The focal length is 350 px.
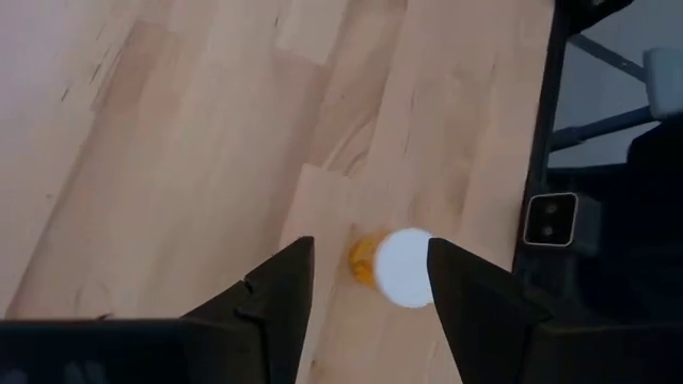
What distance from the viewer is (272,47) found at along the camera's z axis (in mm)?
262

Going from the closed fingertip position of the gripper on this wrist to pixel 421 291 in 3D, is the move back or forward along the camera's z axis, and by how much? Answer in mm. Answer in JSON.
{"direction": "forward", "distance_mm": 90}

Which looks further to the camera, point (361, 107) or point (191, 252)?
point (361, 107)

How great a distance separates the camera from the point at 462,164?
0.298 meters

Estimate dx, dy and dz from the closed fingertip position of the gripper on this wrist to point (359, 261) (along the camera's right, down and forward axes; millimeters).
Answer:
(1, 28, 136)

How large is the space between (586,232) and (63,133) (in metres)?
0.366

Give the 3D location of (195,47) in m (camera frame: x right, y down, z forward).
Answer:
(-0.106, -0.106, 0.246)

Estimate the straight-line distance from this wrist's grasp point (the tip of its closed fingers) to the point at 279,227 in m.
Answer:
0.150

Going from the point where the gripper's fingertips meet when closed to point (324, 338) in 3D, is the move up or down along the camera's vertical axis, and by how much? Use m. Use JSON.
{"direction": "down", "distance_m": 0.084}

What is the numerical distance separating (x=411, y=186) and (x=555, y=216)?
0.116 m

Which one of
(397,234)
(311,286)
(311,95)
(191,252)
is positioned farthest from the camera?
(311,95)

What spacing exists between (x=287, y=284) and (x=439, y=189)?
23.4cm

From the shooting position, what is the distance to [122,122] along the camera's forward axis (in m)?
0.227

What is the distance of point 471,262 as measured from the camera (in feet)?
0.277

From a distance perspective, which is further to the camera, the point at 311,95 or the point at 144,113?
the point at 311,95

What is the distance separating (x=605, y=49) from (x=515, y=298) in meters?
1.577

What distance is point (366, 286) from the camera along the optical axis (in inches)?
10.23

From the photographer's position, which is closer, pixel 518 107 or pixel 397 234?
pixel 397 234

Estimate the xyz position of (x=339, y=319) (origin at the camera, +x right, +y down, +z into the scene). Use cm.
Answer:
(-0.3, 9.1, 25.3)

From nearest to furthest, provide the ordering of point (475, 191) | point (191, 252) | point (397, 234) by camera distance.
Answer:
1. point (397, 234)
2. point (191, 252)
3. point (475, 191)

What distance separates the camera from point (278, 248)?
0.246 m

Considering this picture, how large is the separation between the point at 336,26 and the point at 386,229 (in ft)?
0.555

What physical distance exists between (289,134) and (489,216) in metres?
0.183

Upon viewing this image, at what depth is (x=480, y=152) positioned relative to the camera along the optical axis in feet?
1.000

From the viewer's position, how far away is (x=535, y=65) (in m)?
0.335

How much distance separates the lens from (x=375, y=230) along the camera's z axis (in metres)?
0.269

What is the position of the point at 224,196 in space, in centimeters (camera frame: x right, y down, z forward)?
(-8.3, 0.1, 24.0)
